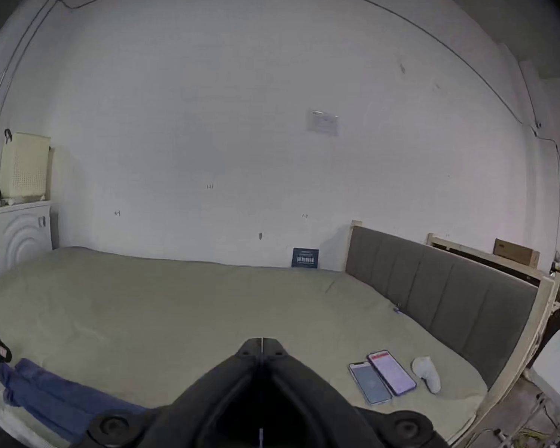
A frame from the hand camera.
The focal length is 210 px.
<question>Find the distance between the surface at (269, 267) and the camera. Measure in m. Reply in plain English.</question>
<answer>The distance between the camera and the surface at (269, 267) comes out to 1.282 metres.</answer>
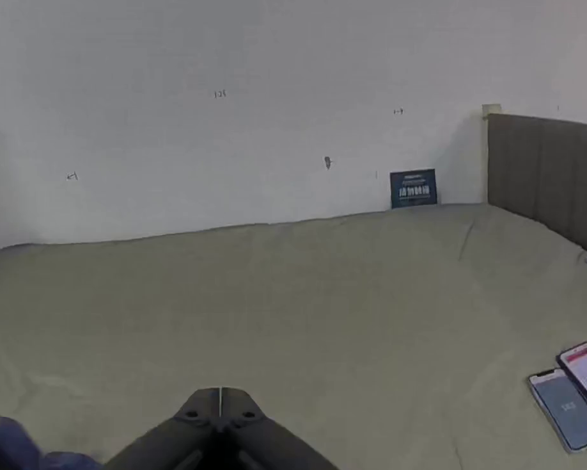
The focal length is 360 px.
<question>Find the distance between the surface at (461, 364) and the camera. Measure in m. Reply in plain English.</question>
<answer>The distance between the camera and the surface at (461, 364) comes out to 0.496 metres.</answer>
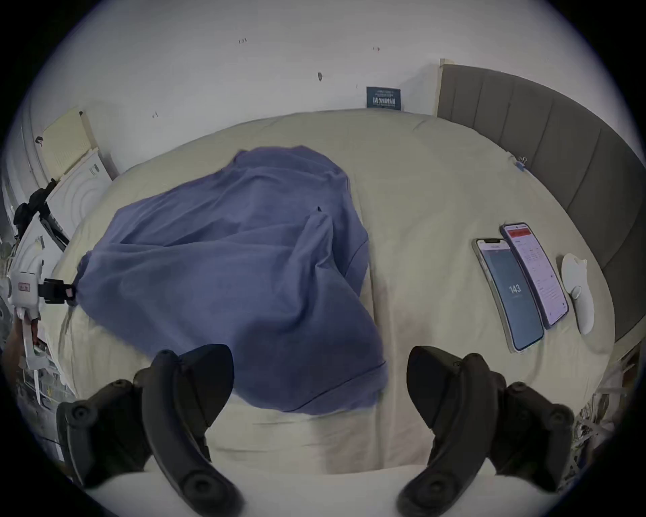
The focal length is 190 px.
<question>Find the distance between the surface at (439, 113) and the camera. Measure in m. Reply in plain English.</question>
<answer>The distance between the camera and the surface at (439, 113) comes out to 0.625 metres.</answer>
